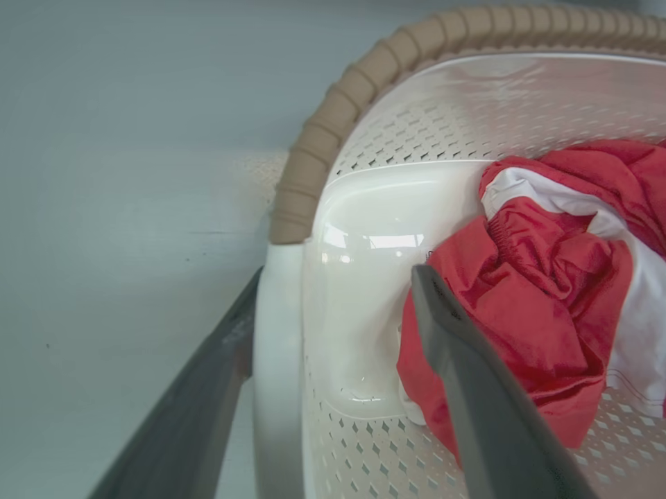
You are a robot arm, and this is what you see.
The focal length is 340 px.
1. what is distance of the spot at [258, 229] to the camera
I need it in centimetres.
22.5
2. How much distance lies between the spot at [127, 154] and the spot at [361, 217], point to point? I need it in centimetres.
14.9
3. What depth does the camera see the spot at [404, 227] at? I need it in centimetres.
20.8
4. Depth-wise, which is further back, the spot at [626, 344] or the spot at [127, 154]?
spot at [127, 154]
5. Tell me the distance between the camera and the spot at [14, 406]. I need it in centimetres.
19.5
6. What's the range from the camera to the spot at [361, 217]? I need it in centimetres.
20.4
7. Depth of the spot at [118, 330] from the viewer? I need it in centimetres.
20.8
